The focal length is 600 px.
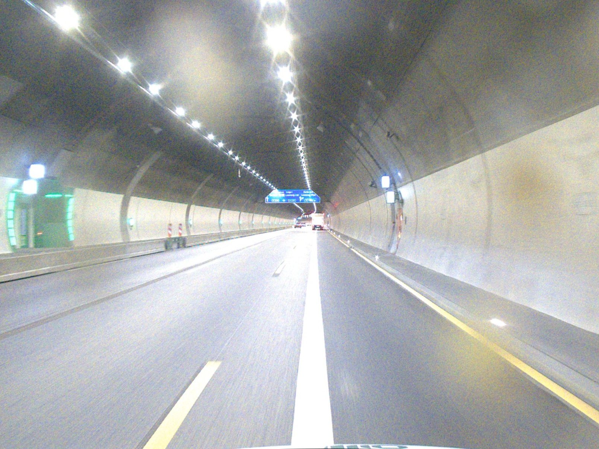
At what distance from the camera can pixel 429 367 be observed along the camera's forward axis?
256 inches

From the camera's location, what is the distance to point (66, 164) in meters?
29.5

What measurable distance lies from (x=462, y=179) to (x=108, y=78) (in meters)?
16.1

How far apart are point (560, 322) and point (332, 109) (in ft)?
69.4

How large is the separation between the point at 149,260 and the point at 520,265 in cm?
1592

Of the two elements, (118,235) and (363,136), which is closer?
(363,136)

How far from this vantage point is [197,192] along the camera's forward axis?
6096cm

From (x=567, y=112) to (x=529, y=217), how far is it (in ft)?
8.84

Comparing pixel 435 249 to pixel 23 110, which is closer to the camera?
pixel 435 249

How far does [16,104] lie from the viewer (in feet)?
73.2

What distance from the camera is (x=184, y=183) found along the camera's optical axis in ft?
178

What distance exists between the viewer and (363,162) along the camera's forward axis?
35.5 m

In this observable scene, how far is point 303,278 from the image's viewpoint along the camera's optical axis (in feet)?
55.7

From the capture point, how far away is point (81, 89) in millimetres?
24763

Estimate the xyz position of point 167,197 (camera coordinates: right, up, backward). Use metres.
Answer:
(-11.07, 2.17, -51.34)

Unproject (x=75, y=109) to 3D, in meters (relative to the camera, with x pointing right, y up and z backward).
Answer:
(-9.58, 4.69, -26.37)

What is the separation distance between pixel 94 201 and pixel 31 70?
15.0m

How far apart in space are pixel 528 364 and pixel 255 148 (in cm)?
5200

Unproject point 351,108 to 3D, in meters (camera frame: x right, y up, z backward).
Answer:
(2.23, 4.70, -25.68)

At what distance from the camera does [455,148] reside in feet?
52.7

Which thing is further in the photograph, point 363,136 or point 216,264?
point 363,136

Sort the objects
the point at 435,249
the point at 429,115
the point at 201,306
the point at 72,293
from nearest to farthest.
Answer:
the point at 201,306 → the point at 72,293 → the point at 429,115 → the point at 435,249

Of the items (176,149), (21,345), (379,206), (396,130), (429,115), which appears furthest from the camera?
(176,149)
